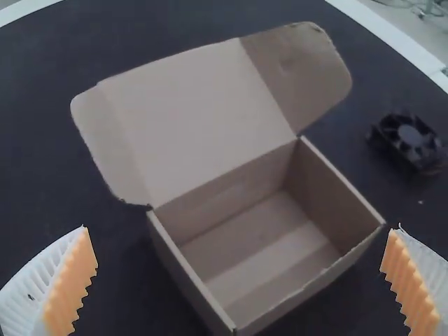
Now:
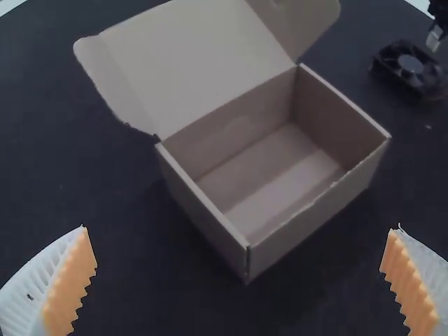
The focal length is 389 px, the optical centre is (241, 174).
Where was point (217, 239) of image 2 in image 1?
[202, 310]
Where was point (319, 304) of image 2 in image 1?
out of view
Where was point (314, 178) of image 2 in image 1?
[302, 251]
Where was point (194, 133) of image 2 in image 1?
[187, 201]
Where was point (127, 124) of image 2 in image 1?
[123, 200]
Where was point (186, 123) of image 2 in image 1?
[180, 192]
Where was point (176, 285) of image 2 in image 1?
out of view
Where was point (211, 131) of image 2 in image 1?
[204, 199]
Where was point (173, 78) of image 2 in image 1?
[170, 142]
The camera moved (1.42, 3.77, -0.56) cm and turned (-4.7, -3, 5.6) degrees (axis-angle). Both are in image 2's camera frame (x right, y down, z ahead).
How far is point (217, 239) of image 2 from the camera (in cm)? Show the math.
In image 1: (202, 310)
Lens distortion: too large to triangulate
Estimated depth ≈ 33.1 cm
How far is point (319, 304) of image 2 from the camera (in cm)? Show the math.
In image 1: out of view, so can't triangulate
Estimated depth ≈ 33.4 cm
